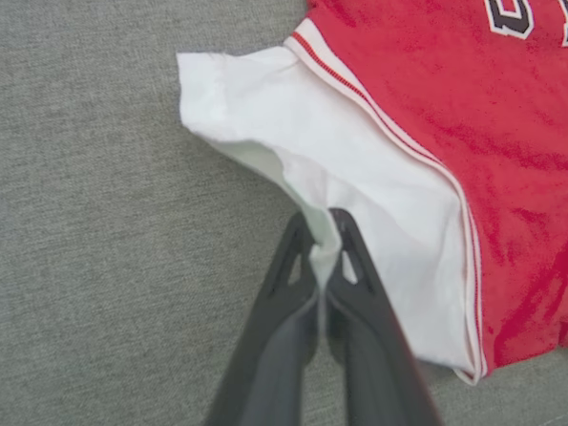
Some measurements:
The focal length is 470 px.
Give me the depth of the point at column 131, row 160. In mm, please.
178mm.
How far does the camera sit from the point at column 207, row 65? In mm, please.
169mm.
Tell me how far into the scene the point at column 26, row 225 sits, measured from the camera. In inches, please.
6.6in.
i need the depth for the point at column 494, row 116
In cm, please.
20.2cm.
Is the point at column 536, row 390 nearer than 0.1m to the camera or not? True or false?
False.
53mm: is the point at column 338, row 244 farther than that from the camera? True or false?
True.
